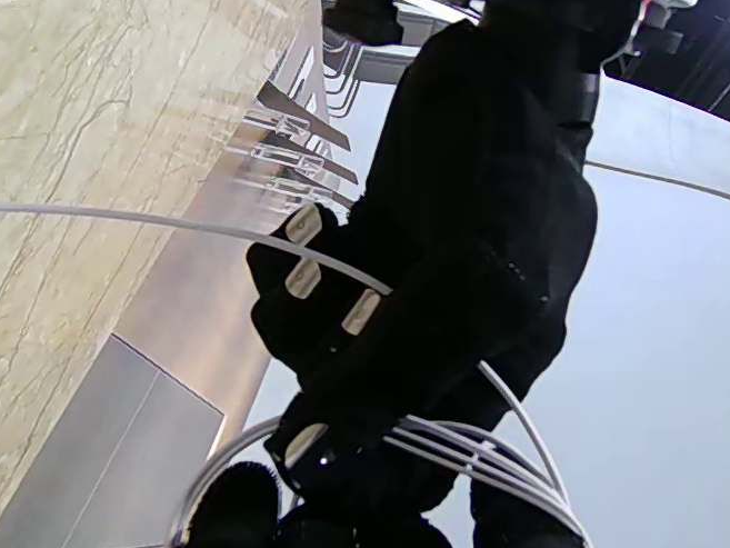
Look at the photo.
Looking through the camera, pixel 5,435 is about 40.0 cm away.
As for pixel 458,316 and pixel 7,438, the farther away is pixel 7,438.
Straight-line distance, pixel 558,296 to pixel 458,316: 4.0 cm.
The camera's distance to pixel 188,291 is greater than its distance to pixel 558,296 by 47.5 cm.
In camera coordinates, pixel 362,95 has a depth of 106.3 cm.
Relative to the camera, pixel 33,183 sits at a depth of 33.3 cm.
